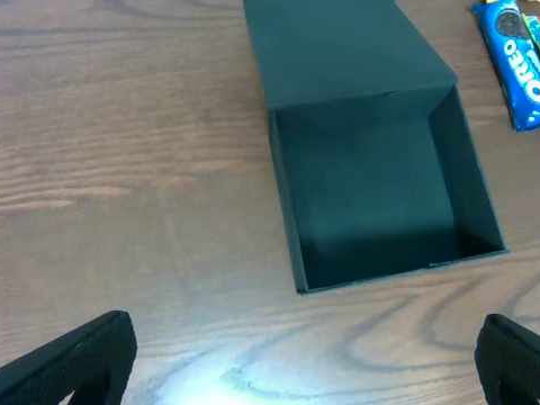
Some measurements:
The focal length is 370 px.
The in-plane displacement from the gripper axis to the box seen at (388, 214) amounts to 100 mm to the right and 127 mm down.
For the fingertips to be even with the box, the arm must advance 306 mm.
